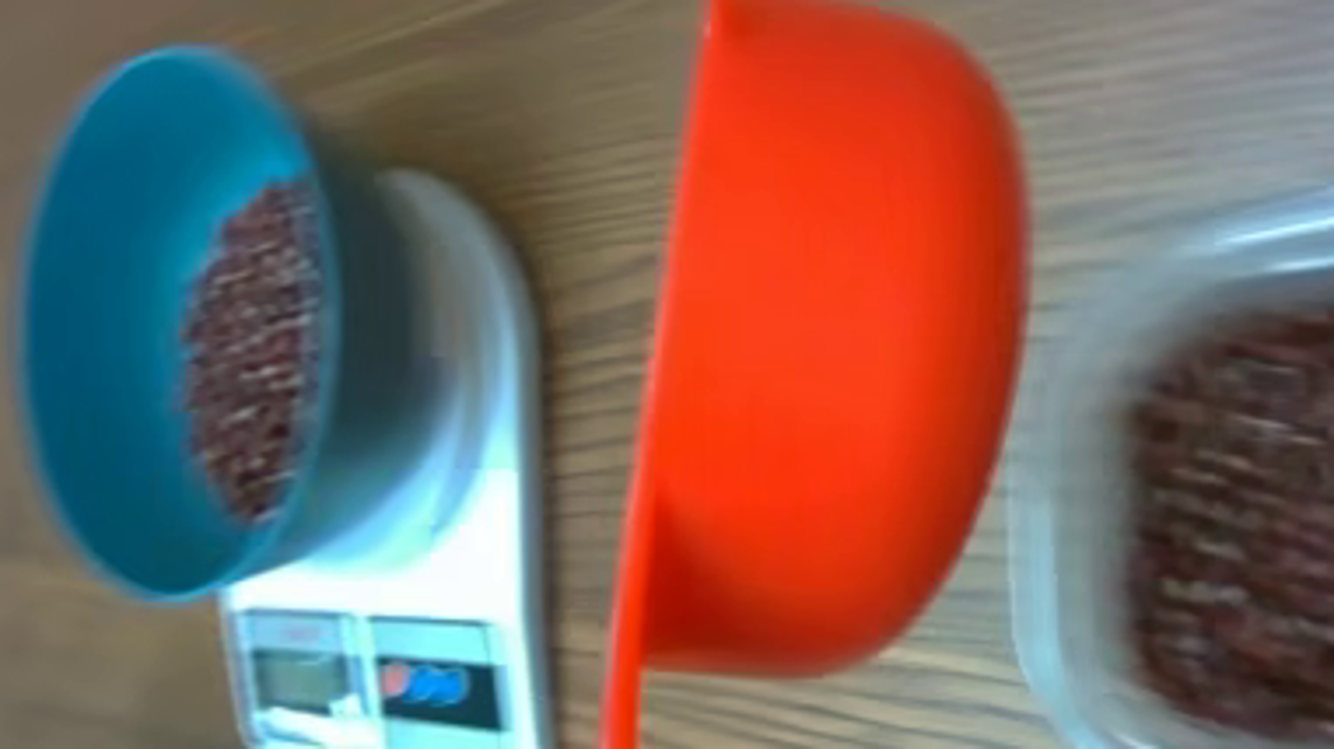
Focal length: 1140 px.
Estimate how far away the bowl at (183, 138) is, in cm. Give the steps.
Physical span ≈ 16.6 cm
Opposite edges: (187, 46), (240, 575)
Apparent span = √((240 - 187)² + (575 - 46)²) = 532 px
Depth = focal length · physical span / apparent span = 1140 · 16.6 / 532 = 35.6 cm
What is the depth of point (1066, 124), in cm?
29.0
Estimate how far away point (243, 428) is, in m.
0.391
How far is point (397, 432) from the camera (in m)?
0.342
